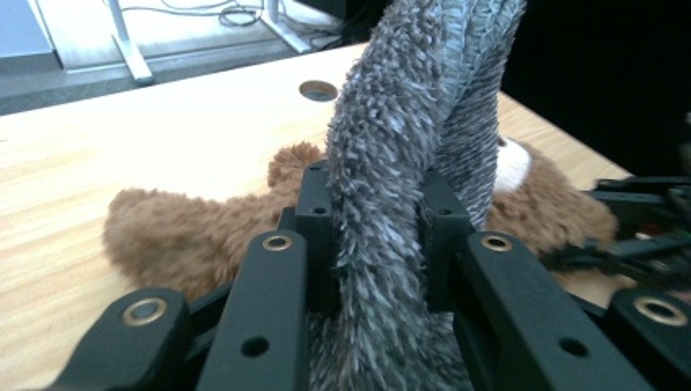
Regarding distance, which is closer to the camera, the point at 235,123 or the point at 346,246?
the point at 346,246

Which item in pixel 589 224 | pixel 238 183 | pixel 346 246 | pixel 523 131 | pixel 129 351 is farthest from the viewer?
pixel 523 131

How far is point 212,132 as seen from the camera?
0.364 metres

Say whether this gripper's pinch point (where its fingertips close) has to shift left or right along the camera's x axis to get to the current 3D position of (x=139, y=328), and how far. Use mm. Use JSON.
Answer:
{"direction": "left", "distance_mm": 38}

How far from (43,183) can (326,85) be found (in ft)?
1.026

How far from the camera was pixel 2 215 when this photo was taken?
26.4 cm

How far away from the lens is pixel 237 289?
63mm

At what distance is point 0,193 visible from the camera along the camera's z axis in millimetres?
278

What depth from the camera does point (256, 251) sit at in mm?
73

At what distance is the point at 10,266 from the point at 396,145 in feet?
0.955

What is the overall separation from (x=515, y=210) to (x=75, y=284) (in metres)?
0.295

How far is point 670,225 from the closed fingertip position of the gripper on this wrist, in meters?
0.232

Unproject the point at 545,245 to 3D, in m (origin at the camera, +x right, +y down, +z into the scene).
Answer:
(0.126, 0.031, 0.223)

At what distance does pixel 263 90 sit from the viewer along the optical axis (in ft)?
1.411

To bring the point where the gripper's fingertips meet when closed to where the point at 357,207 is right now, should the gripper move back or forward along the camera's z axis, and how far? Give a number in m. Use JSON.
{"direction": "back", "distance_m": 0.023}

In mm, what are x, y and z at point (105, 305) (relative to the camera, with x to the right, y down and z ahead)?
(-159, 73, 232)

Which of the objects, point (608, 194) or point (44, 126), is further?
point (44, 126)

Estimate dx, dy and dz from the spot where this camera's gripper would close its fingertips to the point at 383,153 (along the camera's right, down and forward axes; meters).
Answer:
(0.005, -0.006, -0.019)

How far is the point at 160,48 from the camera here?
1650 millimetres

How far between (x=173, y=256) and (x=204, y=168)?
0.492ft

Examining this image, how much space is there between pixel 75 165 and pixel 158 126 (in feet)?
0.268

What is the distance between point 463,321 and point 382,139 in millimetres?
46

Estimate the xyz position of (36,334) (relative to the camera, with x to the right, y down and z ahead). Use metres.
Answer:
(-0.189, 0.085, 0.215)

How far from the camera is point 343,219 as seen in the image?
0.086m

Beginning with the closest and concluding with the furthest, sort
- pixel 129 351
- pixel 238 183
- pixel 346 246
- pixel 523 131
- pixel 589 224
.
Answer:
pixel 129 351
pixel 346 246
pixel 589 224
pixel 238 183
pixel 523 131

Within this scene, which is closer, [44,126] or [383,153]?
[383,153]

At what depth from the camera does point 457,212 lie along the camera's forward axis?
83 mm
